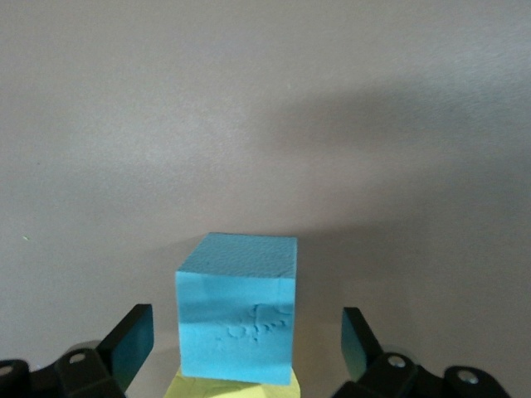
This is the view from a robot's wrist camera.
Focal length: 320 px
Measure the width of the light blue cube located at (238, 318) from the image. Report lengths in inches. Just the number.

2.3

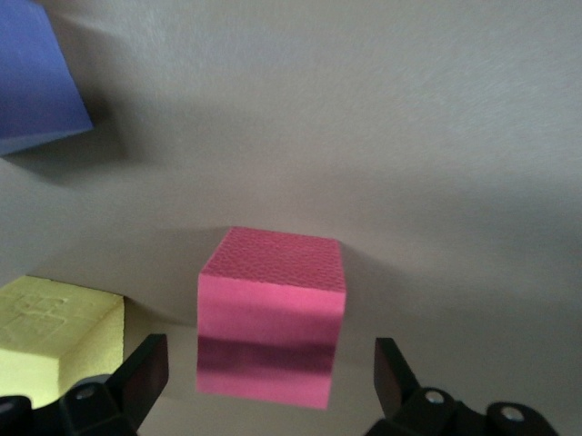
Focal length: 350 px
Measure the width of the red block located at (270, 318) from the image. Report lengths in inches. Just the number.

2.2

